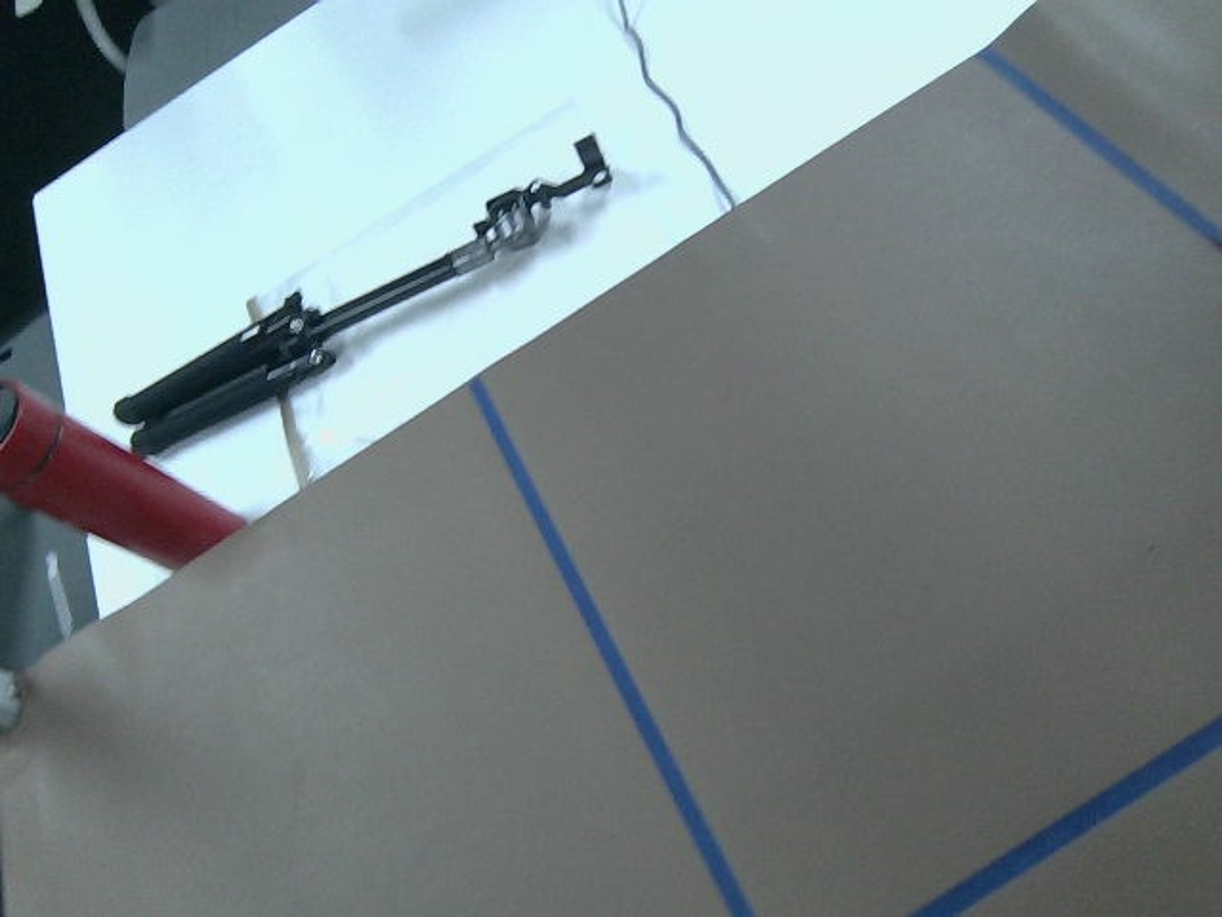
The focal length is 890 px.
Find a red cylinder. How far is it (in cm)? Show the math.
Location: (96, 497)
Edges: (76, 529), (124, 449)
Span in pixels = √((124 − 76)² + (529 − 449)²) = 93 px
Actual span ≈ 6.3 cm
Depth = focal length × actual span / span in pixels = 890 × 6.3 / 93 = 60.3 cm
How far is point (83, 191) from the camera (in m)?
1.03
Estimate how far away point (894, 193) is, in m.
0.57
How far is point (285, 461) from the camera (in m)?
0.77
